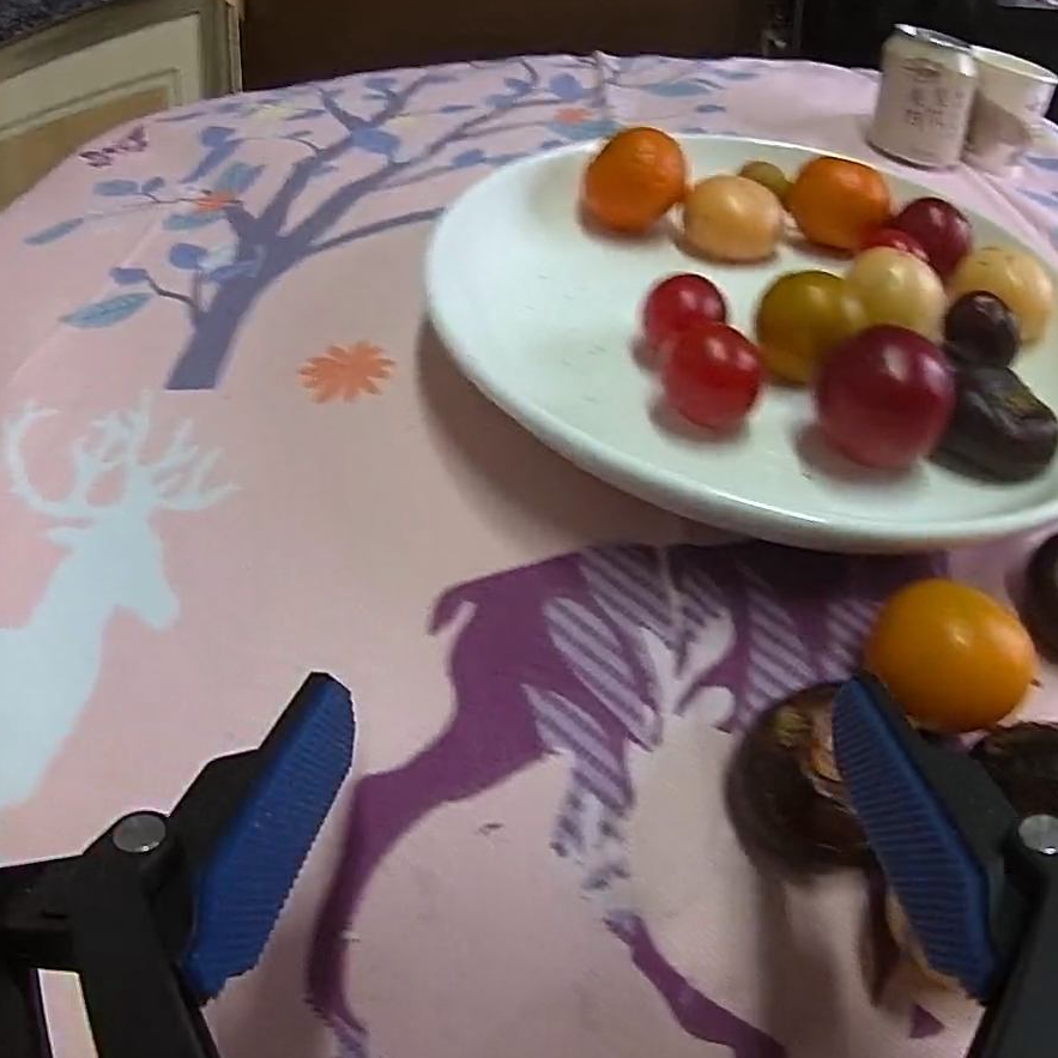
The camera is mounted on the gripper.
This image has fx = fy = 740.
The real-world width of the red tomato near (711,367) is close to 0.028 m.
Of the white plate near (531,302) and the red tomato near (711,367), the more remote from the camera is the white plate.
